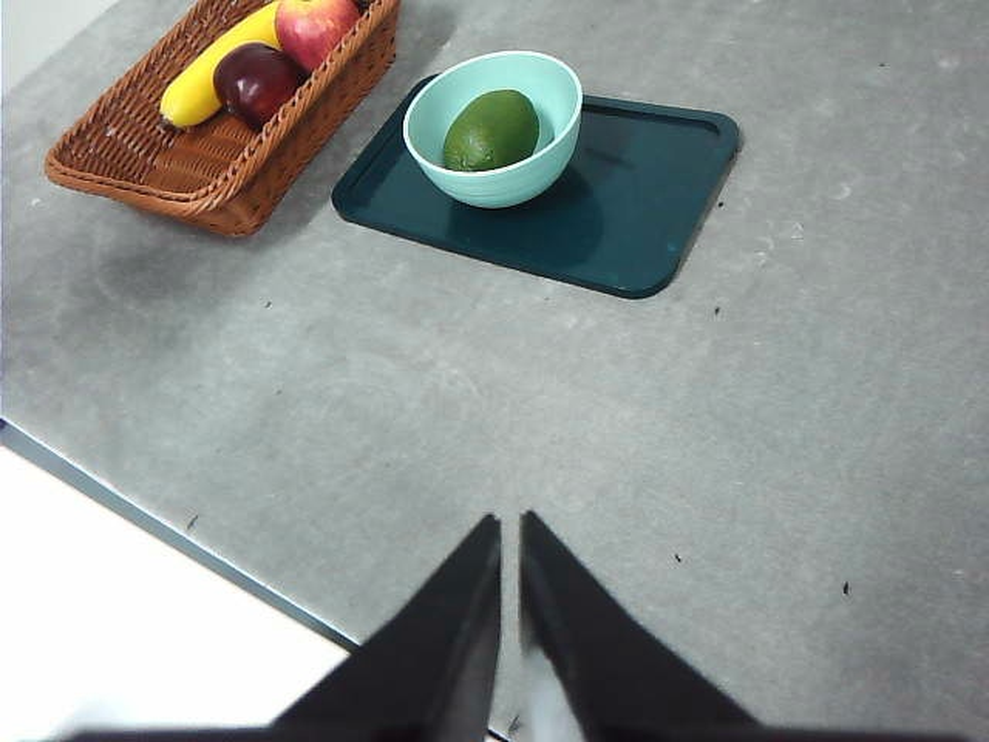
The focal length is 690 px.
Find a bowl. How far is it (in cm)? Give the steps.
Position in the image: (512, 184)
Edge pixels: (402, 129), (578, 129)
Apparent span = 578 - 402 = 176 px
Real span: about 11.2 cm
Depth = focal length * real span / apparent span = 690 * 11.2 / 176 = 43.9 cm
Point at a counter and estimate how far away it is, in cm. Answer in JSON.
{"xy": [464, 402], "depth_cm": 41.2}
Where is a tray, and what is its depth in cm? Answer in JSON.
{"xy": [649, 217], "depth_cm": 45.4}
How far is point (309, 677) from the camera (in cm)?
34.5
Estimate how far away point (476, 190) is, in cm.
44.1
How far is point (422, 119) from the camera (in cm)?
46.6
